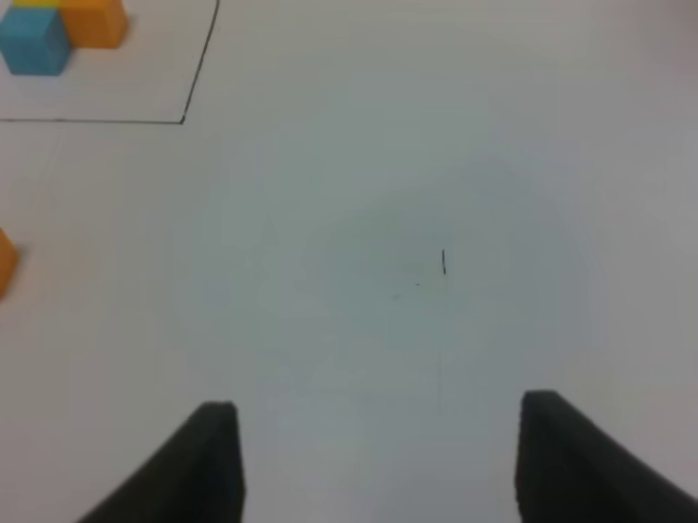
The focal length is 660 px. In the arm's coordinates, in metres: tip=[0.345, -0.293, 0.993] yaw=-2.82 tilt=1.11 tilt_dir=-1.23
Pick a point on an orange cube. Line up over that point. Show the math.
Orange cube: at (5, 262)
Where the gripper would land: below the picture
Error right in the picture ≈ -0.219 m
Error up in the picture ≈ 0.230 m
Picture right, in the arm's axes = (cos(yaw), sin(yaw)) = (cos(-2.82), sin(-2.82)) = (-0.949, -0.316)
Picture up, in the arm's axes = (-sin(yaw), cos(yaw)) = (0.316, -0.949)
Move = error right × picture right + error up × picture up = -0.219 × (-0.949, -0.316) + 0.230 × (0.316, -0.949) = (0.281, -0.149) m
Target = tip + move = (0.345, -0.293) + (0.281, -0.149) = (0.626, -0.442) m
Distance to move = √(0.281² + (-0.149)²) = 0.318 m
Lined up to begin with (within 0.02 m)? 0.318 ≥ 0.02, so no
